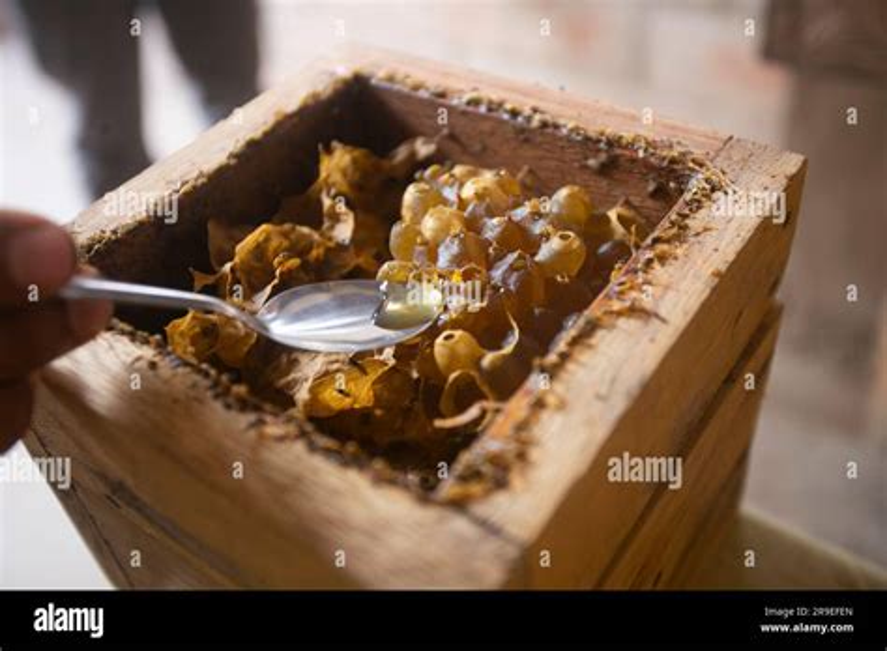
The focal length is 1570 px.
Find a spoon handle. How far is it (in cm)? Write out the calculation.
Location: (141, 294)
Endpoints: (64, 287), (238, 311)
Apparent span = sqrt((238 - 64)^2 + (311 - 287)^2) = 176 px
Real span ≈ 4.7 cm
Depth = focal length * real span / apparent span = 1570 * 4.7 / 176 = 41.9 cm
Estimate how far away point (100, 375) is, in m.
0.441
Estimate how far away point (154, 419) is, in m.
0.427
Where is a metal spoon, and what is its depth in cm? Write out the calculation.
Location: (292, 313)
Endpoints: (60, 294), (431, 320)
Apparent span = sqrt((431 - 60)^2 + (320 - 294)^2) = 372 px
Real span ≈ 11.2 cm
Depth = focal length * real span / apparent span = 1570 * 11.2 / 372 = 47.3 cm
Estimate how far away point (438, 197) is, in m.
0.512
